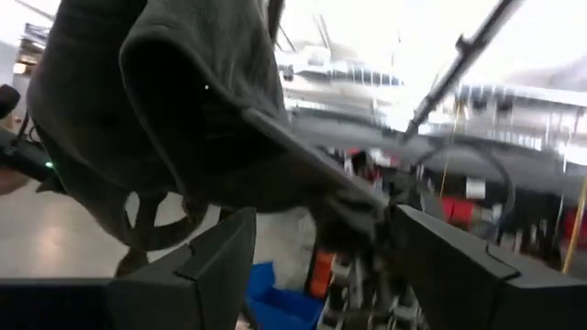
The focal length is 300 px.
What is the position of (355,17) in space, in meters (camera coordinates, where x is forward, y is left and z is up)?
(3.172, -0.655, 1.615)

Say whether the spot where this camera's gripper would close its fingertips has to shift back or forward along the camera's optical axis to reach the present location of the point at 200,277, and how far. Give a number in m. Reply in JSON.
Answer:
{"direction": "back", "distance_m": 0.051}

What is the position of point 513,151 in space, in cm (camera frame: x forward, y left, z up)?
(451.9, -337.9, 23.9)

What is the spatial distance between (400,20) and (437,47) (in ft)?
1.802

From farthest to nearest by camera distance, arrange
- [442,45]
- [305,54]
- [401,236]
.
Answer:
[305,54], [442,45], [401,236]

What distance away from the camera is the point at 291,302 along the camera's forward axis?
2.580m

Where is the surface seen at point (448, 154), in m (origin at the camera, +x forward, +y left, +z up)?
(4.886, -2.550, 0.211)

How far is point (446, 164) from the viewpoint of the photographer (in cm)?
487.6

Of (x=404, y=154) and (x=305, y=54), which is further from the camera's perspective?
(x=404, y=154)

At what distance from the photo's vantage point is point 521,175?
4.466m

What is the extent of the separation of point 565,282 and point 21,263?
3653 millimetres

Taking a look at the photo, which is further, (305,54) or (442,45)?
(305,54)

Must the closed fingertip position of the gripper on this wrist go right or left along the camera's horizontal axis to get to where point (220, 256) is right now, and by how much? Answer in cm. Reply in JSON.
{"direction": "left", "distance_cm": 2.8}

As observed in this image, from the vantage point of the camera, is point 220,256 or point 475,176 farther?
point 475,176

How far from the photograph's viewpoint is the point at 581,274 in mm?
2640

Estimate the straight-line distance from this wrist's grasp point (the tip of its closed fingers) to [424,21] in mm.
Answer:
3410

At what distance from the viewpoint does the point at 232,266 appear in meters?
0.077

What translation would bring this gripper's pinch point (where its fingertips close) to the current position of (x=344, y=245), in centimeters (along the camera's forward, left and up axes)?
(18.7, -3.9, -6.0)

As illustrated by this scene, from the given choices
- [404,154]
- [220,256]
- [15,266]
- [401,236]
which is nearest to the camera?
[220,256]

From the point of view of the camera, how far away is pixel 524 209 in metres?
4.404

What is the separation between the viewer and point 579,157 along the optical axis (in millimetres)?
4216

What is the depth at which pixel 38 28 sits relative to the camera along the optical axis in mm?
4234

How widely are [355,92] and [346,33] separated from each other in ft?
4.248

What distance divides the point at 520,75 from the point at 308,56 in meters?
2.578

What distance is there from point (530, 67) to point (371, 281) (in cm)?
390.1

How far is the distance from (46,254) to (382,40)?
416.2 centimetres

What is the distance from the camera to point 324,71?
427.2 cm
